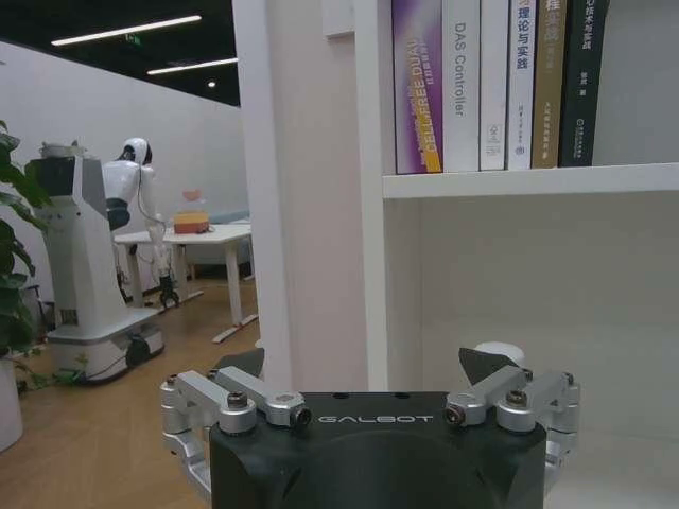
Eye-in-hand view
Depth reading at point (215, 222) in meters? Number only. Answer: 4.43
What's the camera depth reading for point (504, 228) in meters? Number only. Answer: 0.53
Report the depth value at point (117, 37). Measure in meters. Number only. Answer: 5.85
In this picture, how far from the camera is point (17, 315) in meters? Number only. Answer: 1.81
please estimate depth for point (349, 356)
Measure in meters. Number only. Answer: 0.65
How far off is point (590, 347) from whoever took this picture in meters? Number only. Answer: 0.53
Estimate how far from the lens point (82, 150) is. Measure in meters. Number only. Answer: 2.28
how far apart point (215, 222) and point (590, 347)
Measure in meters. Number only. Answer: 4.26
